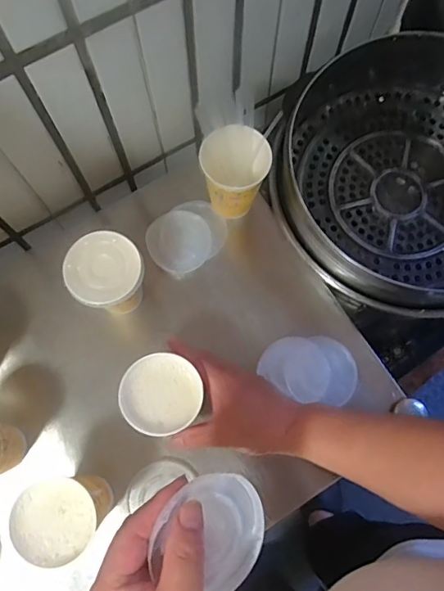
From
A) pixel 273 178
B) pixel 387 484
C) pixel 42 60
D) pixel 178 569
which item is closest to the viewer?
pixel 178 569

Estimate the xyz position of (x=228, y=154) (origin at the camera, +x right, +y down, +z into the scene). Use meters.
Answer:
(0.007, -0.159, 0.534)

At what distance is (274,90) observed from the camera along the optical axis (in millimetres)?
670

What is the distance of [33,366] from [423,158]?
58.4cm

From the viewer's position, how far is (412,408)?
1.766ft

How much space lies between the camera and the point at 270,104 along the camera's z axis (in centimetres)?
70.3

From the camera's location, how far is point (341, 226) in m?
0.635

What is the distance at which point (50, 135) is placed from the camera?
51.6cm

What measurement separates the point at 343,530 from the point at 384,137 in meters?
0.845

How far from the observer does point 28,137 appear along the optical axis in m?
0.503

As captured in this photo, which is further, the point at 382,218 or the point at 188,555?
the point at 382,218

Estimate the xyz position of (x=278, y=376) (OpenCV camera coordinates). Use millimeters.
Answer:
(63, 90, 532)

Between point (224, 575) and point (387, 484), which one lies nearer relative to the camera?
point (224, 575)

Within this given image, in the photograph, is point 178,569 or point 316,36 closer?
point 178,569

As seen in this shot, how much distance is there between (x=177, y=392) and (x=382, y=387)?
0.249 metres

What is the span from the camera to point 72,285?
481mm

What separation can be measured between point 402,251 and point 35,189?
475mm

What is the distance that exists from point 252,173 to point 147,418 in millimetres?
308

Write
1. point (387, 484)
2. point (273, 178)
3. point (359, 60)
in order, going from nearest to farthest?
point (387, 484), point (273, 178), point (359, 60)

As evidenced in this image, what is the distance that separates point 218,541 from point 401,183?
0.529m

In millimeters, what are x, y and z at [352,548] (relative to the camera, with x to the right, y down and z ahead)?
(287, 554, 1042)

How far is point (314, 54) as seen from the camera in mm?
656

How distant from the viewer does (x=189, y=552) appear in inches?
10.66
